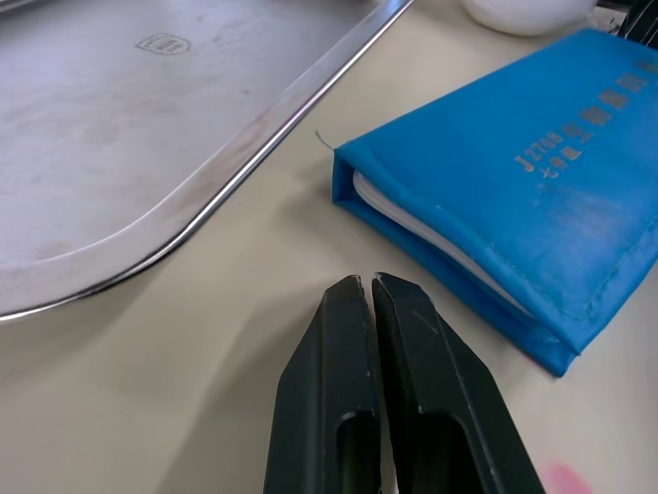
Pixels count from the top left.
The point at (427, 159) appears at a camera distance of 12 cm.
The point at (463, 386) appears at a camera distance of 6 cm.
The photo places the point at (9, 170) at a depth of 13 cm.
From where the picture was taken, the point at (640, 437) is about 9 cm away.
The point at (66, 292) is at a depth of 7 cm.
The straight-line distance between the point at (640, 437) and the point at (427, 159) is 9 cm.
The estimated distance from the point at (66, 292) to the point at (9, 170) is 8 cm.
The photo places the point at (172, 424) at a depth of 8 cm.
